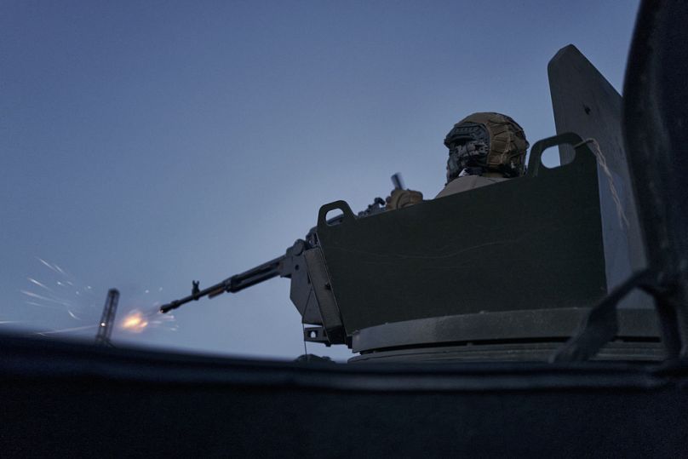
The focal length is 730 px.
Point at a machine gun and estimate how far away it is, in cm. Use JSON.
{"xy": [298, 280], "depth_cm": 273.9}
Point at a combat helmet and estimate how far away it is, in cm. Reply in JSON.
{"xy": [486, 146], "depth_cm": 197.8}
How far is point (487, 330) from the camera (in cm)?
160.1
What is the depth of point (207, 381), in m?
1.099
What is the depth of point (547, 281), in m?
1.579
